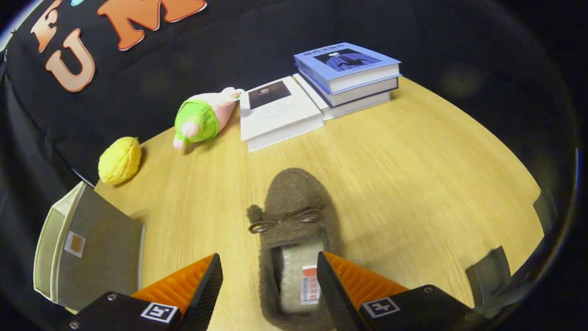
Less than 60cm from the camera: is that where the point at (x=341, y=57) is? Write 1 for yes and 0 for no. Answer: 1
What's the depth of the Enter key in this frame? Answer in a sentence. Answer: I can't spot any Enter key.
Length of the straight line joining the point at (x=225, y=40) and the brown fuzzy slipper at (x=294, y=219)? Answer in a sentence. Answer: My estimate is 69.5cm.
